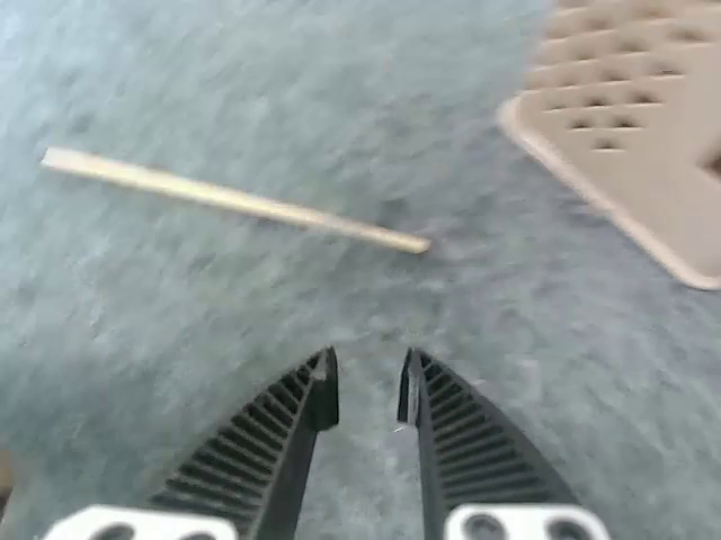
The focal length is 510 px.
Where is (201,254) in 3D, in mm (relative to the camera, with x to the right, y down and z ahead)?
(-71, -5, 237)

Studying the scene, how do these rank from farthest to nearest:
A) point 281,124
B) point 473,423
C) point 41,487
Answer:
point 281,124 > point 41,487 > point 473,423

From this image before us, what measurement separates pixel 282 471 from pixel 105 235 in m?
0.19

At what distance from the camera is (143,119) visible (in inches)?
10.47

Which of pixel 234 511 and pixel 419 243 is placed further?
pixel 419 243

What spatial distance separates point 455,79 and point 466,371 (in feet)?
0.52

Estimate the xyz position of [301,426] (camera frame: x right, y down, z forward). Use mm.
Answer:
(-11, 33, 106)

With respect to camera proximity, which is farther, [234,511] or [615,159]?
[615,159]

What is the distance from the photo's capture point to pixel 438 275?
0.24 metres

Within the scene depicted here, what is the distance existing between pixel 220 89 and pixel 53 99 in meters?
0.09

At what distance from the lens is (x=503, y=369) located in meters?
0.22

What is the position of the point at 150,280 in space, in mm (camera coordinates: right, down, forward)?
(-92, 6, 231)

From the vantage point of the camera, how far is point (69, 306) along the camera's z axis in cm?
22.3

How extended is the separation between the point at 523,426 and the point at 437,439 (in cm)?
13.7

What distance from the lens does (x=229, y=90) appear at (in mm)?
277

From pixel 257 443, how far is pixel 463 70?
0.811 feet

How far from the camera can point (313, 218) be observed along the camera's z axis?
246 millimetres

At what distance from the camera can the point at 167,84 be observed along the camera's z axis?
0.906 feet

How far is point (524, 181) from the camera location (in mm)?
258

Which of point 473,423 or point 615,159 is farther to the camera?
point 615,159

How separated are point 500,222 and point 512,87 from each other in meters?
0.08

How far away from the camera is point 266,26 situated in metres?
0.29

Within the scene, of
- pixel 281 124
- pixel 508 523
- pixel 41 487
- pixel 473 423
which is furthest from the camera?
pixel 281 124
